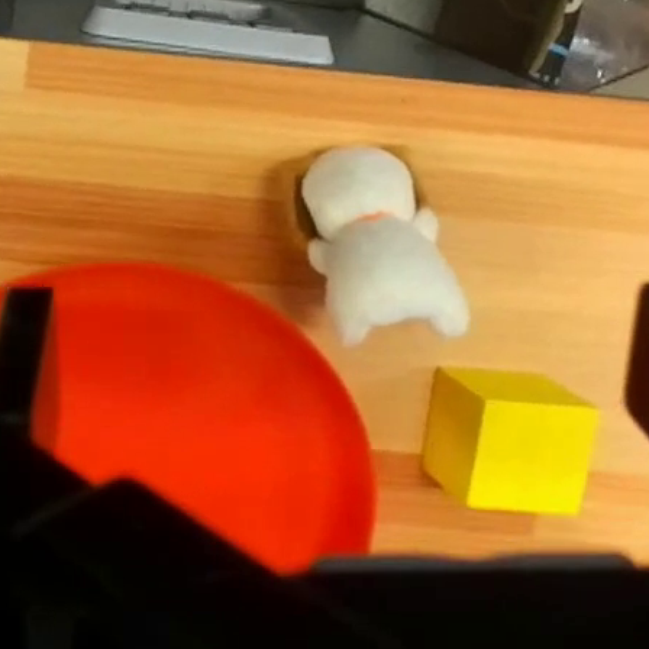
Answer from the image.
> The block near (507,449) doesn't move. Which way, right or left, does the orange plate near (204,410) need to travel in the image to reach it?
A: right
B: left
A
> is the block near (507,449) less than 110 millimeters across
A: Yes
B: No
A
